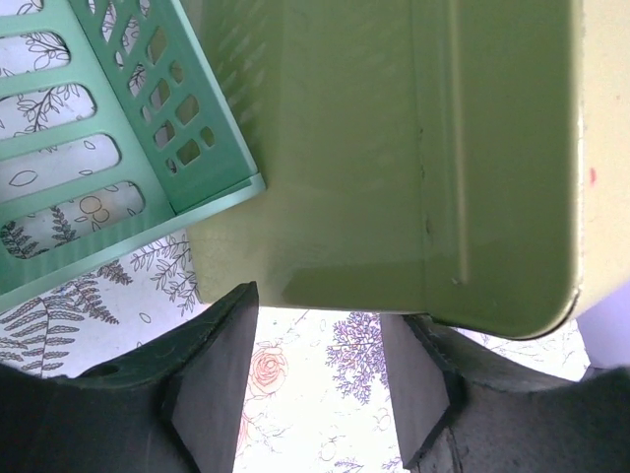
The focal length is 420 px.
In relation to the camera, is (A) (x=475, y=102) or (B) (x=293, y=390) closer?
(A) (x=475, y=102)

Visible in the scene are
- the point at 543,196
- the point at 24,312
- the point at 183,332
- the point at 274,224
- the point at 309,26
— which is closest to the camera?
the point at 543,196

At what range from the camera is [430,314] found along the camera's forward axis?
0.10 meters

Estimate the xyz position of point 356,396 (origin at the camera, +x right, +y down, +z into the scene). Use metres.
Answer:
(0.027, 0.102, 0.268)

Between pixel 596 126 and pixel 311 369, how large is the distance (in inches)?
8.02

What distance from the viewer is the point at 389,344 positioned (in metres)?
0.13

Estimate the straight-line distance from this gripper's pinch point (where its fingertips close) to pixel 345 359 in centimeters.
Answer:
13.1

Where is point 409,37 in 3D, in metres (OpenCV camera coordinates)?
(0.021, -0.043, 0.091)

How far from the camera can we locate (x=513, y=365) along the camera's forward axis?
0.257 feet

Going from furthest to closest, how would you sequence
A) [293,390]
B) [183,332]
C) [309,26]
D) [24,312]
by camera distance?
[293,390]
[24,312]
[309,26]
[183,332]

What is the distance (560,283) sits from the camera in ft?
0.24

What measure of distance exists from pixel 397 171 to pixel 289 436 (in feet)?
0.63

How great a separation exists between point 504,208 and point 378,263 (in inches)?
1.51

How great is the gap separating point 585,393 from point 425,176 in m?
0.06

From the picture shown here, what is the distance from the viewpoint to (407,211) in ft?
0.33

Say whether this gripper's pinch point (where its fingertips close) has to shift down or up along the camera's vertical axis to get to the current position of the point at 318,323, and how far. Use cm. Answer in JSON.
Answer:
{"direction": "down", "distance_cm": 3.3}

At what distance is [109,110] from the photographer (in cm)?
20.0

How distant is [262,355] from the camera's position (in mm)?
233

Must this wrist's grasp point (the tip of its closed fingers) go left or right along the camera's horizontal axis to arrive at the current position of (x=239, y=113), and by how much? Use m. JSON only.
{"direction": "left", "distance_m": 0.028}

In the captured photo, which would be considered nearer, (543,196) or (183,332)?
(543,196)

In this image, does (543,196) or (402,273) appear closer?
(543,196)

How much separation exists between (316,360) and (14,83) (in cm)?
20.3

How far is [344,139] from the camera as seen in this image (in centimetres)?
11.3

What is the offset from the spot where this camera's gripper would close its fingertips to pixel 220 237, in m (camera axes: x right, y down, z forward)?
(-0.041, -0.020, 0.036)

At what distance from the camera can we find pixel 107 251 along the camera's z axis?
0.373 feet

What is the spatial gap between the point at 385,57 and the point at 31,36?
172mm

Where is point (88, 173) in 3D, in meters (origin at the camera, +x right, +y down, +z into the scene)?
(-0.103, -0.028, 0.193)
